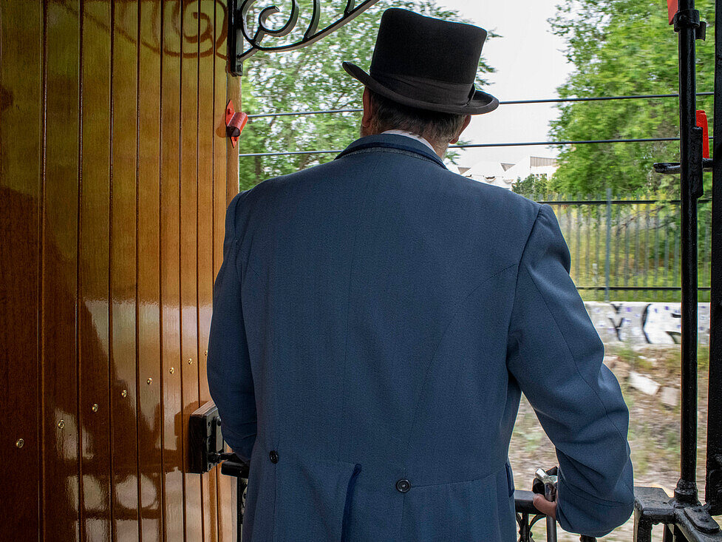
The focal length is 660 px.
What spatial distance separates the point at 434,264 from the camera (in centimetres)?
99

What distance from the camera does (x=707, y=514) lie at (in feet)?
4.32

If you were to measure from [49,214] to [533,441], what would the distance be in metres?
4.11

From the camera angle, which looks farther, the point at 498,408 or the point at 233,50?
the point at 233,50

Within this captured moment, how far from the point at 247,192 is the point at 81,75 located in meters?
0.36

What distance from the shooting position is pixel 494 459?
1041mm

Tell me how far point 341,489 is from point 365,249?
37 centimetres

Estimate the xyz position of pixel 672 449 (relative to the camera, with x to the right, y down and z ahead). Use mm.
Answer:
(2104, 1204, 4421)

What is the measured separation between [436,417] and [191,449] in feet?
2.98

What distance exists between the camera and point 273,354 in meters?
1.08

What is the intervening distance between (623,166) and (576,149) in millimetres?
491

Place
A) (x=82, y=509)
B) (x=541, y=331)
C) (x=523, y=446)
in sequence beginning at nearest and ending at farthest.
1. (x=541, y=331)
2. (x=82, y=509)
3. (x=523, y=446)

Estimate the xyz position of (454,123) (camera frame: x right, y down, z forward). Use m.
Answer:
(0.16, -0.26, 1.14)

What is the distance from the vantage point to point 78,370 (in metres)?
1.18

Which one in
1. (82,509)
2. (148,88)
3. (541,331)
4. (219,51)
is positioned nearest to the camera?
(541,331)

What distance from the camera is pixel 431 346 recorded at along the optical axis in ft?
3.23

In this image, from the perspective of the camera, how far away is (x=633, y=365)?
5.50 metres

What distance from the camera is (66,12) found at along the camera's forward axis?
1131 mm

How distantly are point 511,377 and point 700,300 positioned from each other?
233 inches

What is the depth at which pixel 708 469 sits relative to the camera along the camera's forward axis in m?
1.33

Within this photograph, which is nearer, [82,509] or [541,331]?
[541,331]

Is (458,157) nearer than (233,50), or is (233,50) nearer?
(233,50)

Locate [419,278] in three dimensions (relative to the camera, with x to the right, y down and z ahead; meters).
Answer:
(0.09, 0.01, 0.99)
